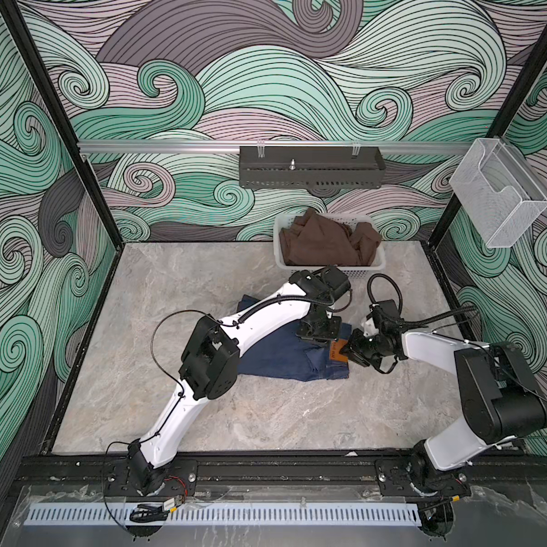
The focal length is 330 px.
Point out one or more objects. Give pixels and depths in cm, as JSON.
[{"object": "black base rail", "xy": [205, 475], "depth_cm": 75.9}, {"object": "white slotted cable duct", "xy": [377, 514], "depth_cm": 71.1}, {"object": "brown trousers", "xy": [313, 238], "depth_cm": 113.5}]
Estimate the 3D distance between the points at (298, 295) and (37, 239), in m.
0.682
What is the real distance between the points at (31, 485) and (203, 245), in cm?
82.1
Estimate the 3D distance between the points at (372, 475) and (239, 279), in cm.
66.6
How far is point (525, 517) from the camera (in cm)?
70.4
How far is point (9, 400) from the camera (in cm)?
74.2
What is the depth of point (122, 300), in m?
1.079
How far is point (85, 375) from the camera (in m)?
0.912
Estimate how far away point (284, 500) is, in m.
0.727
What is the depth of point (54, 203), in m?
0.909
